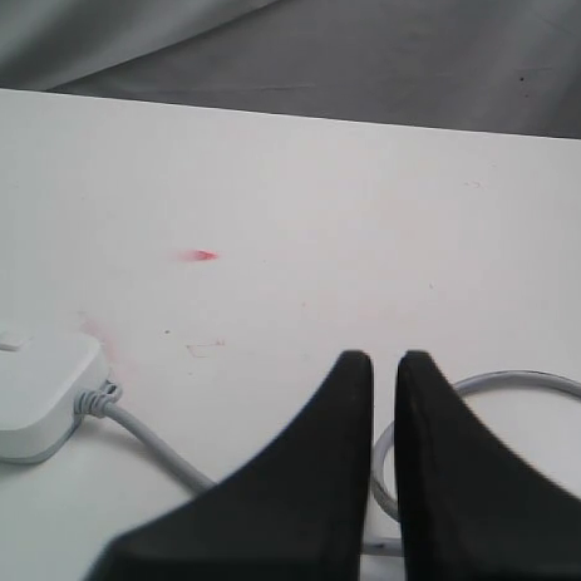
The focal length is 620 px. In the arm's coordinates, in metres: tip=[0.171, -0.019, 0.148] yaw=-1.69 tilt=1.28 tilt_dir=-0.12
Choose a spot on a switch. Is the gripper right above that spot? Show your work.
Switch: at (8, 341)
Going straight down, the gripper lands: below the image
Offset right in the image: about -0.197 m
Offset up in the image: about 0.168 m
Image right, in the arm's axes = (cos(yaw), sin(yaw)) = (cos(-1.69), sin(-1.69)) = (-0.119, -0.993)
Image up, in the arm's axes = (-sin(yaw), cos(yaw)) = (0.993, -0.119)
Move = offset right * image right + offset up * image up = -0.197 * (-0.119, -0.993) + 0.168 * (0.993, -0.119) = (0.190, 0.176) m
Target = tip + move = (0.171, -0.019) + (0.190, 0.176) = (0.361, 0.157) m
Length of the move = sqrt(0.190^2 + 0.176^2) = 0.259 m
Lined up (within 0.02 m)? 0.259 >= 0.02, so no
